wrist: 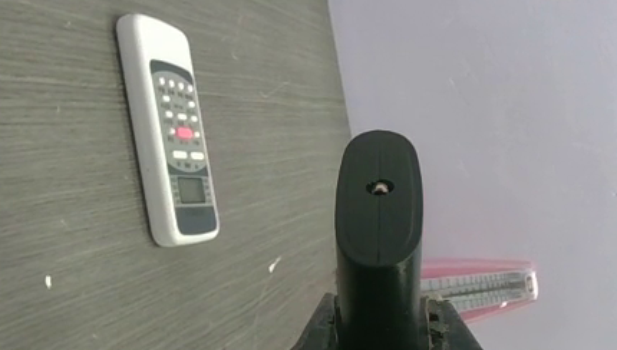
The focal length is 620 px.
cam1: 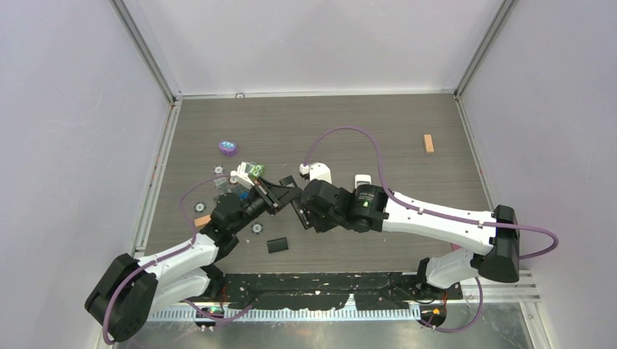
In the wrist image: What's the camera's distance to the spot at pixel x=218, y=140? 46 cm
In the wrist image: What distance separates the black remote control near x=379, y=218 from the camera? 10 cm
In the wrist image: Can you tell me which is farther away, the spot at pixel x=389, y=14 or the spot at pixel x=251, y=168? The spot at pixel x=389, y=14
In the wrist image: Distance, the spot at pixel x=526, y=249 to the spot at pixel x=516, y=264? 14 cm
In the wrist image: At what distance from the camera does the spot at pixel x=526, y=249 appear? 74 cm
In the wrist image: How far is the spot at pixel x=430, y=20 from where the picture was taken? 77 cm
